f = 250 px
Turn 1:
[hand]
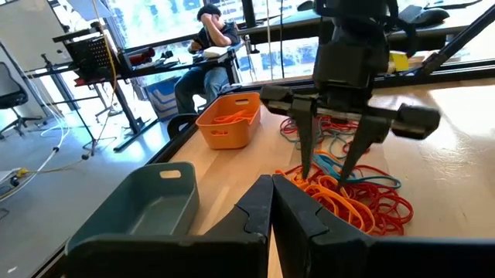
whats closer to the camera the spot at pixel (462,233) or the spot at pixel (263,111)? spot at pixel (462,233)
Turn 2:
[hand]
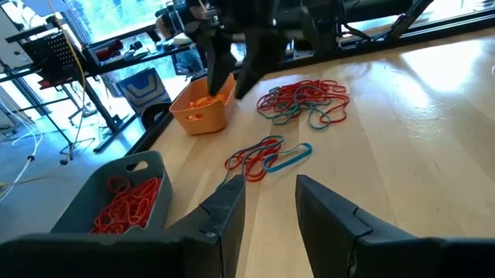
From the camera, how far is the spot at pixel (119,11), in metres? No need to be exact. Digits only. 3.0
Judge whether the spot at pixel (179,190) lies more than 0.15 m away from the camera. yes
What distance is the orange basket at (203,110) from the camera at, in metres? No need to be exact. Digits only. 0.4
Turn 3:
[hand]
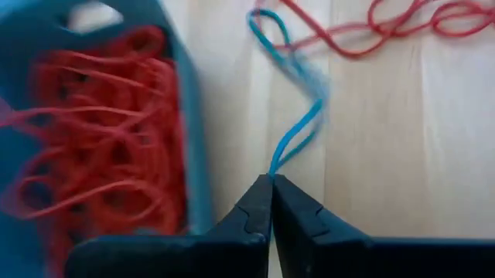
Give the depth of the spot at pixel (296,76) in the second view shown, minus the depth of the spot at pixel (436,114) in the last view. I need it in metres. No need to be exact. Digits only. 0.5
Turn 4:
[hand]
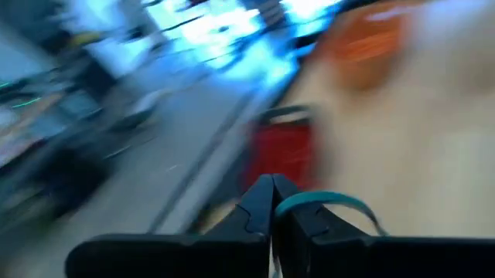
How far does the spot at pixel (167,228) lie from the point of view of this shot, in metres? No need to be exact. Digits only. 1.6
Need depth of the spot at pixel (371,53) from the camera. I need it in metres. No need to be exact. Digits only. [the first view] 0.2
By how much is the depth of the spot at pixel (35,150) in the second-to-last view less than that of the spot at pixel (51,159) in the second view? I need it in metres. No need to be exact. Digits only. 2.5
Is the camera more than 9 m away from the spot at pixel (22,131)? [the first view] no
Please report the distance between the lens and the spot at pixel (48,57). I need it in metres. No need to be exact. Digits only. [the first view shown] 2.6
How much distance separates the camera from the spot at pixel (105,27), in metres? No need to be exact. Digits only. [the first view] 2.0
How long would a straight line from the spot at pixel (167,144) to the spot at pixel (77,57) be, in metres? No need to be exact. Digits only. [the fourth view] 1.5
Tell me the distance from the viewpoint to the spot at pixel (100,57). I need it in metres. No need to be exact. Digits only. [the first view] 2.1
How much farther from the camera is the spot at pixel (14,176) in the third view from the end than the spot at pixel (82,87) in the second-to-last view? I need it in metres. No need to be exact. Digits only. 2.4
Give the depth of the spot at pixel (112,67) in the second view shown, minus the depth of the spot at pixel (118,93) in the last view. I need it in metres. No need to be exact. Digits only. -1.0
